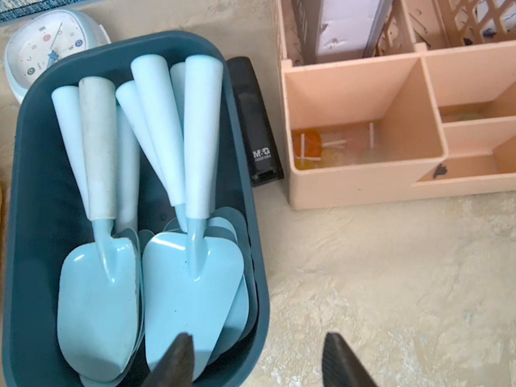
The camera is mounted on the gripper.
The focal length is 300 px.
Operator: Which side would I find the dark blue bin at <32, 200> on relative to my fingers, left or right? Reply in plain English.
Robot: Looks like left.
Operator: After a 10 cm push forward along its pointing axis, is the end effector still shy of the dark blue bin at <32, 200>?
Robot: Yes.
